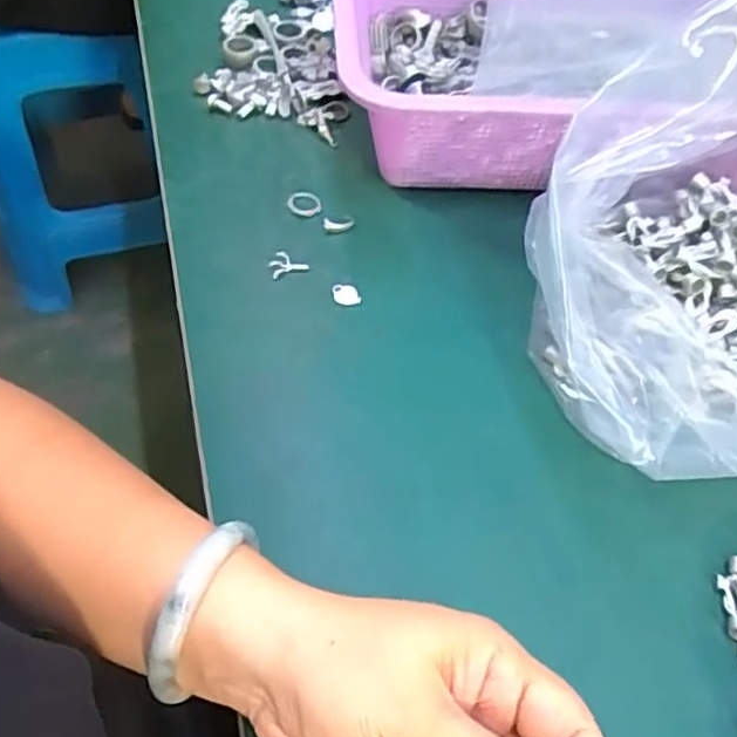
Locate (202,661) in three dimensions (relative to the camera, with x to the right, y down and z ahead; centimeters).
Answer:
(-5.6, 9.9, 22.9)

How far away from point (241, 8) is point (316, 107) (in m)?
0.132

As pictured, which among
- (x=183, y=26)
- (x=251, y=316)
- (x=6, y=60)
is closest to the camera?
(x=251, y=316)

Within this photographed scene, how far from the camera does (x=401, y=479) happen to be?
0.352 metres

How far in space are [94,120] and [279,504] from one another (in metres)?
1.330

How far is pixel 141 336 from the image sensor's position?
1.329 m

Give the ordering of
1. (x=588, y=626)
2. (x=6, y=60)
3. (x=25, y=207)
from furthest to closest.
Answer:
(x=25, y=207)
(x=6, y=60)
(x=588, y=626)

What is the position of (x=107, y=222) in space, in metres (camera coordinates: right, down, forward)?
(-0.443, -0.241, 1.213)

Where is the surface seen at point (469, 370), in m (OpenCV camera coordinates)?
(0.054, 0.003, 0.389)

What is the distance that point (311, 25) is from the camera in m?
0.584

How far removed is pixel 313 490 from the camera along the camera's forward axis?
345 mm

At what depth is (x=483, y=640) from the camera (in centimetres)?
22.1

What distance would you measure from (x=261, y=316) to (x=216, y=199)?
101 millimetres

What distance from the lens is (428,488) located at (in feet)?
1.150

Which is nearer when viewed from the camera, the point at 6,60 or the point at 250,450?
the point at 250,450

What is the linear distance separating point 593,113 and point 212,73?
0.890ft

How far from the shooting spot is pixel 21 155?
1124mm

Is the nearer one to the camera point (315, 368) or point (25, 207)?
point (315, 368)

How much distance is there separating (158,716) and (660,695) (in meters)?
0.215

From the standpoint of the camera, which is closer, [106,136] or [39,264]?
[39,264]

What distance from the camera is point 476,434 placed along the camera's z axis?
14.49 inches

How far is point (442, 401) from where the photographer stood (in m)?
0.378

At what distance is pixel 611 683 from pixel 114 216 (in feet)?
3.694
